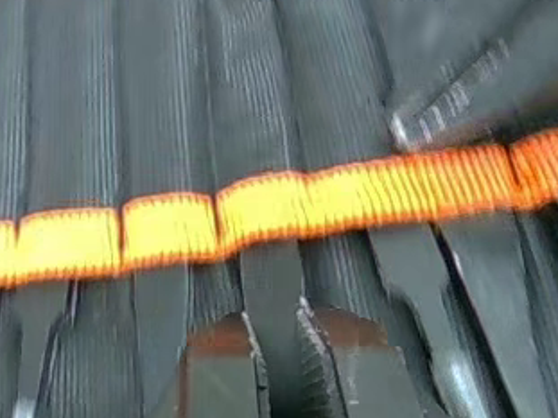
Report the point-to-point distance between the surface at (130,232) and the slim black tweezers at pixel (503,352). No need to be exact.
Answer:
6 centimetres
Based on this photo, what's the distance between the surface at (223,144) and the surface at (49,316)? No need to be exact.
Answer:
4 centimetres
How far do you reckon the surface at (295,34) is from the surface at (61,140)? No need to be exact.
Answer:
5 centimetres
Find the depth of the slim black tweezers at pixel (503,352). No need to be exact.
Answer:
10 centimetres
